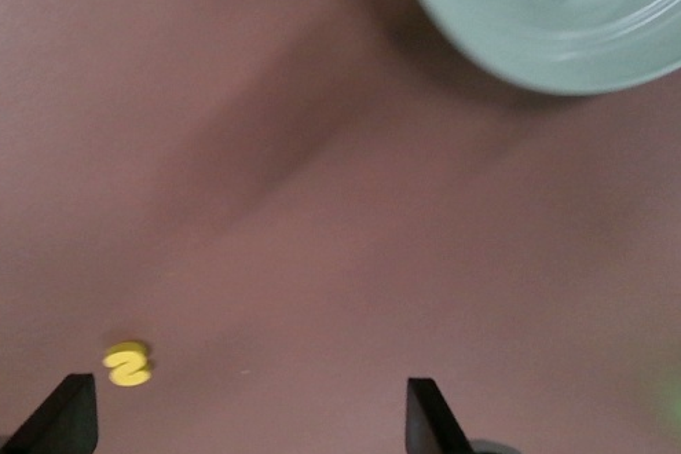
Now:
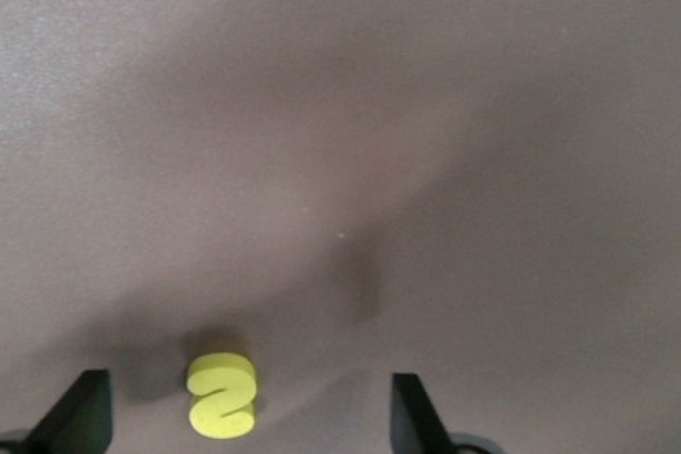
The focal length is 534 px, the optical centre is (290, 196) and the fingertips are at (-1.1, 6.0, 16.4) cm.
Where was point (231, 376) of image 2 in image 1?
[131, 355]
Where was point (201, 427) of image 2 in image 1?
[118, 382]
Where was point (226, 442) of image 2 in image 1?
[129, 388]
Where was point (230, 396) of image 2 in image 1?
[131, 365]
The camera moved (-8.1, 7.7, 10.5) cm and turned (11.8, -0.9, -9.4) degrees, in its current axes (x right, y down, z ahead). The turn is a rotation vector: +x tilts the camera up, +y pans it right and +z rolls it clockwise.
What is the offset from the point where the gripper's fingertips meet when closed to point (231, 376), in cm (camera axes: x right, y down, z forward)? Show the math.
In image 1: (131, 355)
Lens distortion: small
Corrected for the turn = (131, 355) rotated by (-11.8, 0.9, 9.4) degrees = (92, 452)
Shift in x = 92 - 231 = -139 px
Pixels from centre = 92 - 290 = -198 px
Depth = (focal length × move right - pixels from centre × move ahead) / shift = (534 × (-8.1) - (-198) × 10.5) / (-139) = (-4325.4 - (-2079)) / (-139) = -2246.4 / (-139) = 16.2 cm
Right of the camera = (x - centre x) × depth / focal length = (231 - 290) × 16.2 / 534 = -1.8 cm
Down from the camera = (y - centre y) × depth / focal length = (376 - 196) × 16.2 / 534 = 5.5 cm
From the fingertips = (right, down, depth) - fingertips = (-1.8, 5.5, 16.2) - (-1.1, 6.0, 16.4) = (-0.7, -0.5, -0.2) cm
Is that point where the fingertips would close? yes
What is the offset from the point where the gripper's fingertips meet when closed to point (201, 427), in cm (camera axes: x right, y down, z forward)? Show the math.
In image 1: (118, 382)
Lens distortion: small
Corrected for the turn = (118, 382) rotated by (-11.8, 0.9, 9.4) degrees = (71, 480)
Shift in x = 71 - 201 = -130 px
Pixels from centre = 71 - 290 = -219 px
Depth = (focal length × move right - pixels from centre × move ahead) / shift = (534 × (-8.1) - (-219) × 10.5) / (-130) = (-4325.4 - (-2299.5)) / (-130) = -2025.9 / (-130) = 15.6 cm
Right of the camera = (x - centre x) × depth / focal length = (201 - 290) × 15.6 / 534 = -2.6 cm
Down from the camera = (y - centre y) × depth / focal length = (427 - 196) × 15.6 / 534 = 6.7 cm
From the fingertips = (right, down, depth) - fingertips = (-2.6, 6.7, 15.6) - (-1.1, 6.0, 16.4) = (-1.5, 0.7, -0.8) cm
Is that point where the fingertips would close? yes
